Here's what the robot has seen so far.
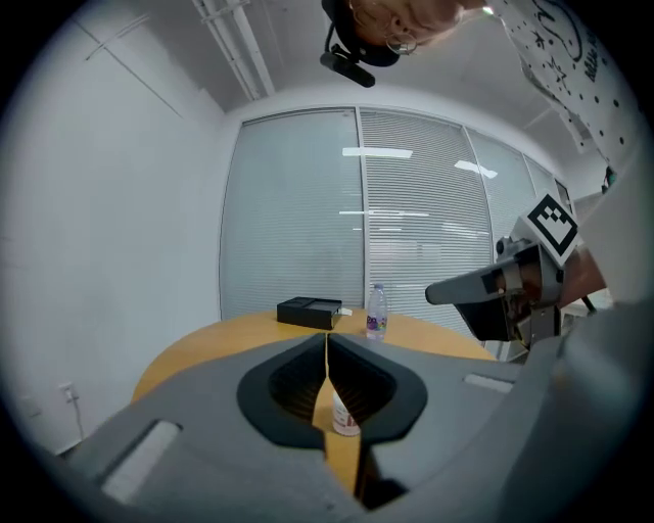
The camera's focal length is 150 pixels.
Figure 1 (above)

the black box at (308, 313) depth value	60.4 cm
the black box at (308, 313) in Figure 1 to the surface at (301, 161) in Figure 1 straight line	105.7 cm
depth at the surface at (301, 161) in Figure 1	104.6 cm
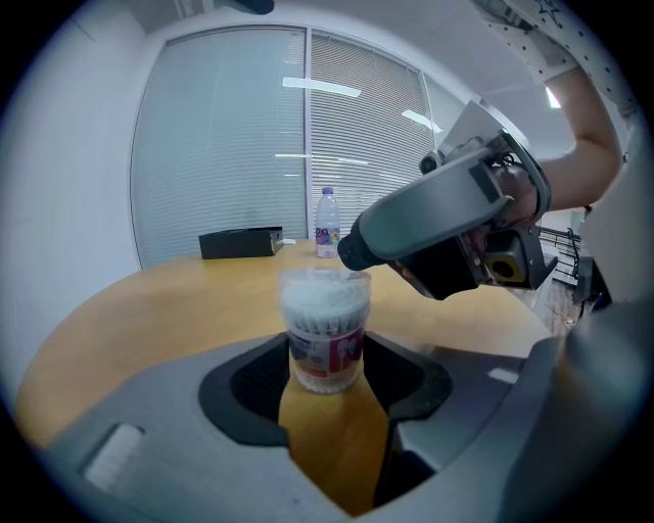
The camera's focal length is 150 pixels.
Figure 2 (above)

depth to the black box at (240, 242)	43.7 cm
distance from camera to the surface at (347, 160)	84.6 cm
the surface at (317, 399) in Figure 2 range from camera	8.5 cm
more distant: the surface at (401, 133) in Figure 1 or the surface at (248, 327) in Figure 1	the surface at (401, 133) in Figure 1
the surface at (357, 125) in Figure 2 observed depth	79.3 cm
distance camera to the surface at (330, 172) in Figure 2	83.3 cm
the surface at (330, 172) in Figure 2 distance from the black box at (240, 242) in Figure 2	66.9 cm
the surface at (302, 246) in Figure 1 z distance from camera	101.1 cm
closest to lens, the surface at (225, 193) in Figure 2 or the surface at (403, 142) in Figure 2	the surface at (225, 193) in Figure 2
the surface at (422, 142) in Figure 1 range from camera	98.9 cm
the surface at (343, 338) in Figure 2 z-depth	7.5 cm
